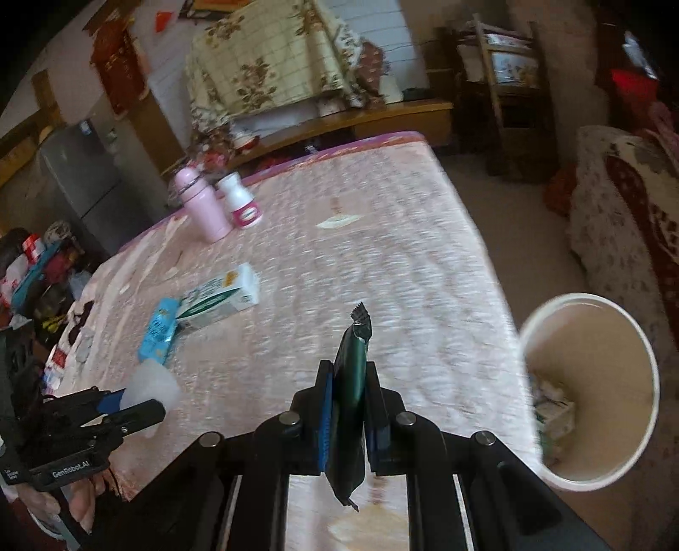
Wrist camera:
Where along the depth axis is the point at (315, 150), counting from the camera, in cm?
approximately 130.2cm
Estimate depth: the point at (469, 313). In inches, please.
approximately 8.6in
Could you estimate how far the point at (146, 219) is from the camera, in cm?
approximately 162.5cm
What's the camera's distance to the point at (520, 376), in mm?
approximately 167mm
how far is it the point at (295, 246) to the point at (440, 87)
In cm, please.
approximately 152.8cm
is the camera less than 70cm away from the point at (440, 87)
no
